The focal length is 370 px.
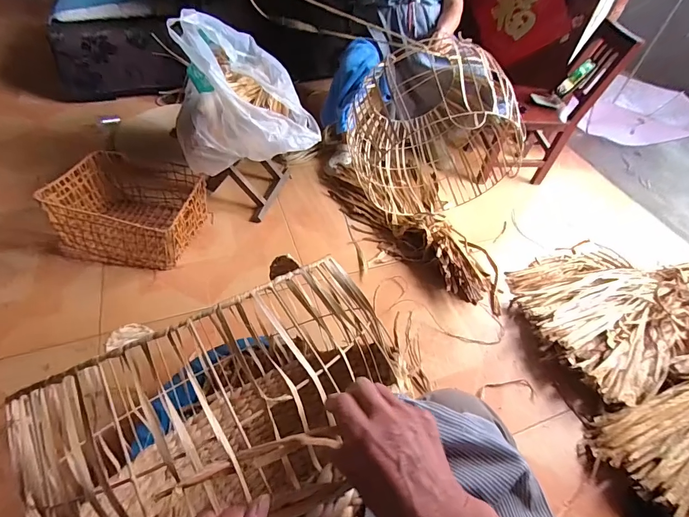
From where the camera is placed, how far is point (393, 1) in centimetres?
127.7

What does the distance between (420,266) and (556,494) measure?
68.1cm

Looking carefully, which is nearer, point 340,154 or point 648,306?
point 648,306

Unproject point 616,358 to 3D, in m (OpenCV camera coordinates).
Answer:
(0.737, 0.271, 1.002)

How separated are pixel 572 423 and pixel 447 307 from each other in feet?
1.403

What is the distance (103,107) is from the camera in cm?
168.7

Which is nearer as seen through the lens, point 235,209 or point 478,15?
point 235,209

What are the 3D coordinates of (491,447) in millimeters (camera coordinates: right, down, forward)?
(166, 214, 418)

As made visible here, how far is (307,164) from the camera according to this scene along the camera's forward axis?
5.037 feet

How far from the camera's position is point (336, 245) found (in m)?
1.294

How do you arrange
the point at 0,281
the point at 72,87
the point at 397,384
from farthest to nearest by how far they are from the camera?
the point at 72,87
the point at 0,281
the point at 397,384

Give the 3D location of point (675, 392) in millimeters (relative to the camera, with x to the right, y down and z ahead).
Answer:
(824, 335, 922)

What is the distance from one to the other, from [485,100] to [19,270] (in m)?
1.463

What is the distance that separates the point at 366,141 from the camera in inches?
54.08

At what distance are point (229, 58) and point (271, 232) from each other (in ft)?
1.880

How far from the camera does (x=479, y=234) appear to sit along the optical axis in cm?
152.0

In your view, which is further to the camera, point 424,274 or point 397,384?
point 424,274

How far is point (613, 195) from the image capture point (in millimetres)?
1494

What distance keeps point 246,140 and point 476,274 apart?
78.8cm

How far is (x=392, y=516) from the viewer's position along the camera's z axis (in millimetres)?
308

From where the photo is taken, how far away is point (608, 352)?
1.008 m

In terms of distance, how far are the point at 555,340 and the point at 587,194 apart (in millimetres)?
798

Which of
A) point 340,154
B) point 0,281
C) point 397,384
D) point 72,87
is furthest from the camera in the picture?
point 72,87
